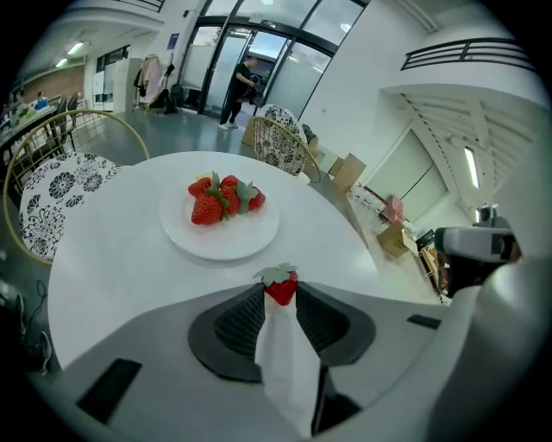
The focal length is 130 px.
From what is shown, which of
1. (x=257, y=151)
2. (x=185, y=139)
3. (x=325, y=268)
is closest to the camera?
(x=325, y=268)

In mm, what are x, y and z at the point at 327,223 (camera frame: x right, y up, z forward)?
(100, -5, 253)

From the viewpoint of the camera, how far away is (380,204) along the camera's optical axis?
335.8 cm

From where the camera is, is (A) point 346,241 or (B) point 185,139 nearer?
(A) point 346,241

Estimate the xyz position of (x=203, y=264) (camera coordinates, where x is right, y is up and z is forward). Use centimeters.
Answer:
(-7.2, -4.3, 11.4)

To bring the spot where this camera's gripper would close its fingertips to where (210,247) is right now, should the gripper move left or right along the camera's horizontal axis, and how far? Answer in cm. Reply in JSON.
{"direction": "left", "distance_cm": 7.5}

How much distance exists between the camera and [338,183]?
3.179 meters

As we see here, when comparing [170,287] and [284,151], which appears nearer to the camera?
[170,287]

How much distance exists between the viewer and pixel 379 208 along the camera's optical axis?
3.423 m

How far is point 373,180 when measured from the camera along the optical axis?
3.138 m

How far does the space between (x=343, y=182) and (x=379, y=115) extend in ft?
6.193

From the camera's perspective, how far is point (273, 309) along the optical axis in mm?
115

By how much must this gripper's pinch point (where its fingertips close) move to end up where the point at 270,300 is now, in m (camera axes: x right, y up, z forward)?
(-0.015, -0.027, 0.009)

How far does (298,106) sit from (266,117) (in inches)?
114.17

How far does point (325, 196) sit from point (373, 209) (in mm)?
2470

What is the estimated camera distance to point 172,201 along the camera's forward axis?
134mm

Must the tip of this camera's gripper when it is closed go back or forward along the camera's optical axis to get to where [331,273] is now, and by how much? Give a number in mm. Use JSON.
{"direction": "forward", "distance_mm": 65}

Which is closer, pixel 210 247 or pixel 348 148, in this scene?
pixel 210 247

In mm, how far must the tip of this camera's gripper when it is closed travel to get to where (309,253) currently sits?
82

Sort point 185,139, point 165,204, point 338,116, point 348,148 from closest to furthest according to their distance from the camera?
point 165,204
point 185,139
point 338,116
point 348,148

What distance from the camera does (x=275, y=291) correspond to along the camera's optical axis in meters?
0.102

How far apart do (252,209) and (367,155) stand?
3.789 m

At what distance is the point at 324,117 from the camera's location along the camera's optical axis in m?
2.323

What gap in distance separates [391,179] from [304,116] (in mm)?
3005

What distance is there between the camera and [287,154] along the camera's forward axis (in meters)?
0.585

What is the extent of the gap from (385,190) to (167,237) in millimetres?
4733

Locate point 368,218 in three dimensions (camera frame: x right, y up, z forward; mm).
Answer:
(2338, 46, 2967)
